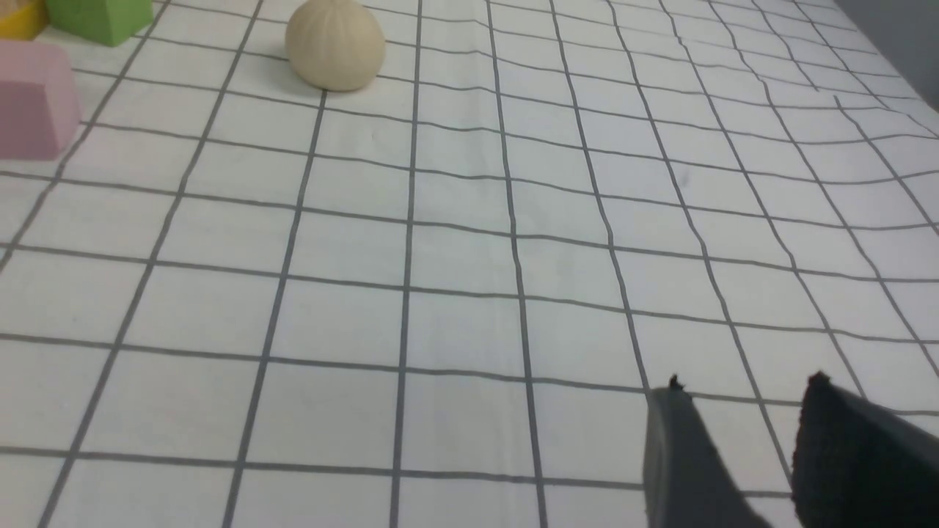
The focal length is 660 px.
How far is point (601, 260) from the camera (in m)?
0.31
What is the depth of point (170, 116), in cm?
31.7
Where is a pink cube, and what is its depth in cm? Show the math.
Pixel: (40, 114)
Endpoints: (40, 42), (40, 159)
Size in pixels = 159 − 42 = 117 px
True size ≈ 4.8 cm
Distance = focal length × true size ÷ size in pixels = 660 × 4.8 ÷ 117 = 27.1 cm
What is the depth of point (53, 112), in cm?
27.0
